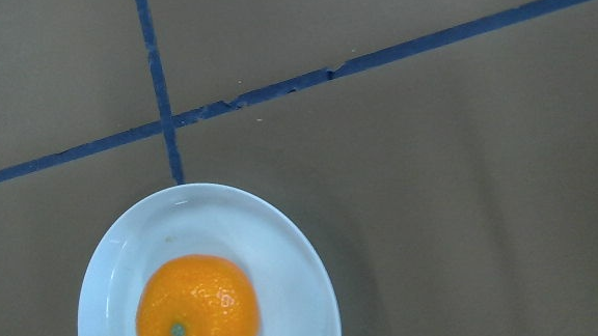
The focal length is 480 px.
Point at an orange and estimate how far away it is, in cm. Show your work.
Location: (198, 313)
Edge pixels: (138, 307), (257, 307)
Size in pixels = 257 − 138 = 119 px
Real size ≈ 7.4 cm
Depth = focal length × real size / size in pixels = 480 × 7.4 / 119 = 29.8 cm
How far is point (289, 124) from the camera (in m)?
0.334
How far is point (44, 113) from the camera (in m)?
0.395
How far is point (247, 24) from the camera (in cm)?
35.3
